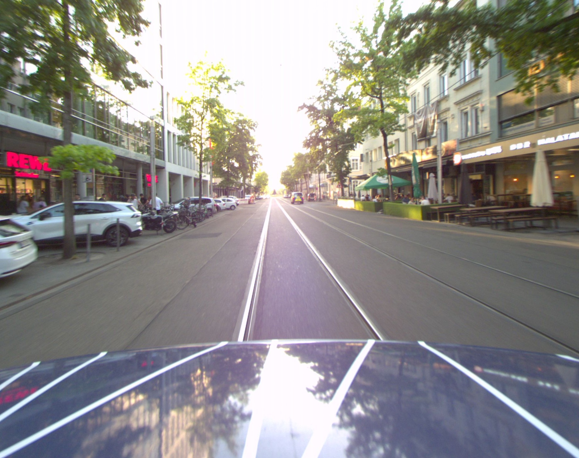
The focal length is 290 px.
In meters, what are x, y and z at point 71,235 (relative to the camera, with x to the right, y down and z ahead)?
(-6.12, 0.17, 7.72)

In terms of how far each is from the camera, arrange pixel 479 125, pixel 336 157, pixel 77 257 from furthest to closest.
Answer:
pixel 336 157, pixel 479 125, pixel 77 257

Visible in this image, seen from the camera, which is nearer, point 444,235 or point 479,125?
point 444,235

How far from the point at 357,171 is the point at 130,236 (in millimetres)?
48845

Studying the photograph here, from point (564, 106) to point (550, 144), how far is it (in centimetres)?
368

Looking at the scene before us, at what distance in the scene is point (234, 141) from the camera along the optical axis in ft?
113

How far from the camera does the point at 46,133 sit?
1076 cm

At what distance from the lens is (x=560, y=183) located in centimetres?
1754

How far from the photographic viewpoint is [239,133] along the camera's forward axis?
33.6 metres

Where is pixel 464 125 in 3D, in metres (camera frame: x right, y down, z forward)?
(12.24, -7.33, 20.12)

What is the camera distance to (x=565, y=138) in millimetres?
10893

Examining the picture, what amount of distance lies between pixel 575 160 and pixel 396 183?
11924 mm

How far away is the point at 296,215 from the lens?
72.5 feet

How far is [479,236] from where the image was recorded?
11001 mm

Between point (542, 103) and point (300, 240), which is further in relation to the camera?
point (542, 103)

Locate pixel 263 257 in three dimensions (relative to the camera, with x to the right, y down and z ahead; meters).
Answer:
(-0.71, 0.74, 7.70)

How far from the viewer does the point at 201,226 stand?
16.9 meters

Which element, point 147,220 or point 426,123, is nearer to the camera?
point 147,220

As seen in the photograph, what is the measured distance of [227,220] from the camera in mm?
19972

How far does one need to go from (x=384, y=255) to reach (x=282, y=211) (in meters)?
20.3

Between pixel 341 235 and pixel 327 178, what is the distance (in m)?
59.6

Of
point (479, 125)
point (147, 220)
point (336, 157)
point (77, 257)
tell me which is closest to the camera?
point (77, 257)

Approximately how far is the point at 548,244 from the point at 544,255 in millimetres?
1997
